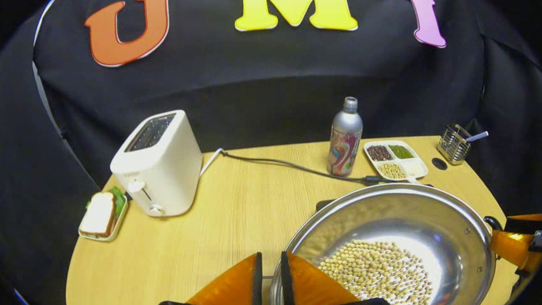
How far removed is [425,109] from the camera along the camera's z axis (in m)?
0.621

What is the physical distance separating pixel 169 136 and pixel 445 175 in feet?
2.319

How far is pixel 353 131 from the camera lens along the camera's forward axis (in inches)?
14.89

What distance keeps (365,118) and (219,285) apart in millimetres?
688

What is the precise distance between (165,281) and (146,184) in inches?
7.50

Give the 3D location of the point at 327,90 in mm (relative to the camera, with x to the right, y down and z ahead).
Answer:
(165, -212, 560)

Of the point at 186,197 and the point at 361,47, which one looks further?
the point at 361,47

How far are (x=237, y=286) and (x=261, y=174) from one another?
0.380 metres

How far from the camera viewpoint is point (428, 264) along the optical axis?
0.574 feet

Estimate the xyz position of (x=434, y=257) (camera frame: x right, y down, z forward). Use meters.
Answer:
(0.233, 0.160, 0.178)

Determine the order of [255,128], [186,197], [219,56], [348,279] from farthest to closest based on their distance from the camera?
1. [255,128]
2. [219,56]
3. [186,197]
4. [348,279]

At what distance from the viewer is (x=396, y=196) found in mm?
210

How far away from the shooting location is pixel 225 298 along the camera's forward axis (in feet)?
0.235

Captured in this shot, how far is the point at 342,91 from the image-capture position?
0.565 meters

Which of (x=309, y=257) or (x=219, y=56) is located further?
(x=219, y=56)

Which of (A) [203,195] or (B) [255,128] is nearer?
(A) [203,195]

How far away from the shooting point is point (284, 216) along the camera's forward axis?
1.192ft

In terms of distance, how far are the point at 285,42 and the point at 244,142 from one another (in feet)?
1.223

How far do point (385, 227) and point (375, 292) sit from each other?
104 mm

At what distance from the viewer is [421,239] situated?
8.02 inches

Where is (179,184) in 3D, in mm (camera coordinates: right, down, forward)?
(-167, 62, 339)

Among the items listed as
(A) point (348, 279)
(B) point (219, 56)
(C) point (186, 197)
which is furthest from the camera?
(B) point (219, 56)

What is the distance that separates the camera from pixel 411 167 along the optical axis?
1.473 feet
